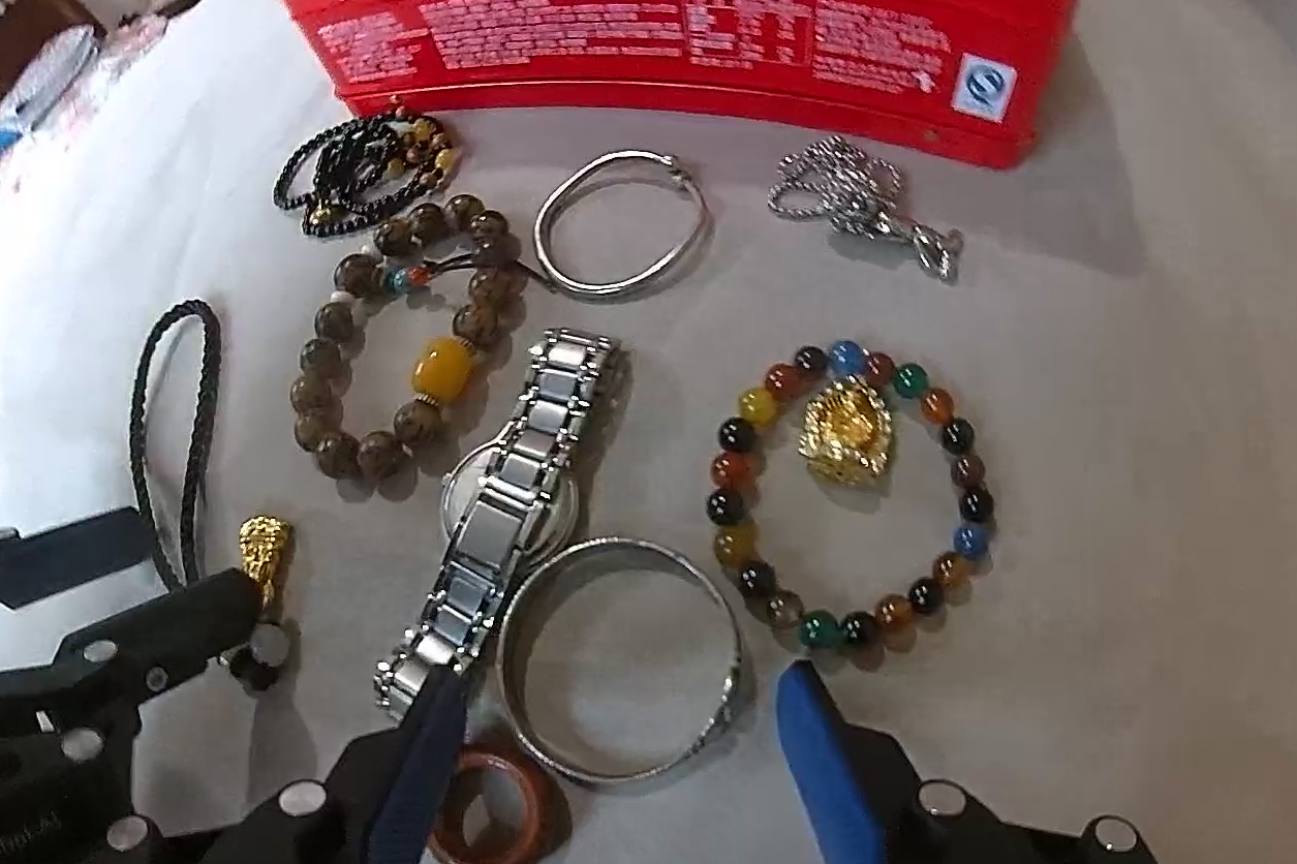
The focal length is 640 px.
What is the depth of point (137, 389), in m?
0.17
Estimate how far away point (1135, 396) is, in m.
0.12
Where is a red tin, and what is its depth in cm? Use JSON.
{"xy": [524, 9], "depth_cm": 13.9}
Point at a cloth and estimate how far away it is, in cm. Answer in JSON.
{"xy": [1070, 690], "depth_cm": 10.8}
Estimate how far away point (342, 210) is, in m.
0.18
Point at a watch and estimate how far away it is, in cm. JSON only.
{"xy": [495, 541], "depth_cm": 13.1}
